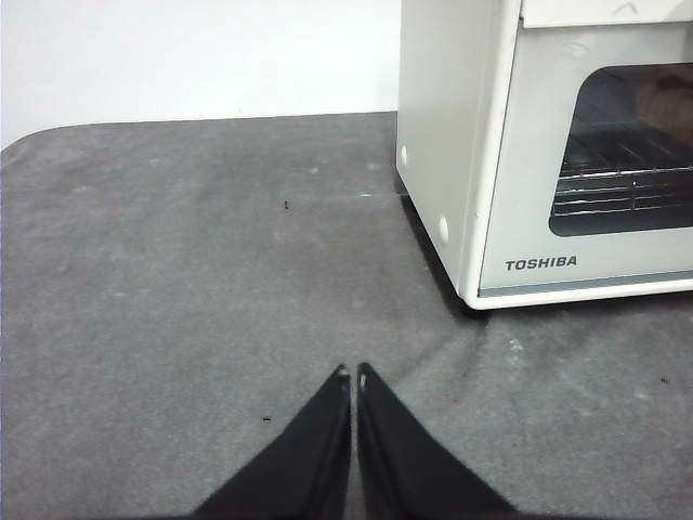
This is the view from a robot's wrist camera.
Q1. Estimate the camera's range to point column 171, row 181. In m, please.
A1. about 0.511 m

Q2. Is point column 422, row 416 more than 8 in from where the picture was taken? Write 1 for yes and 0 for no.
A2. 1

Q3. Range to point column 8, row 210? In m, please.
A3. about 0.462 m

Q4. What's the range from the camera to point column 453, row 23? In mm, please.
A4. about 262 mm

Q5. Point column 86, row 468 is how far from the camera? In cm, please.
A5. about 23.4 cm

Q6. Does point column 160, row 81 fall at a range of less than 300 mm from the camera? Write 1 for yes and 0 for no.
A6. 0

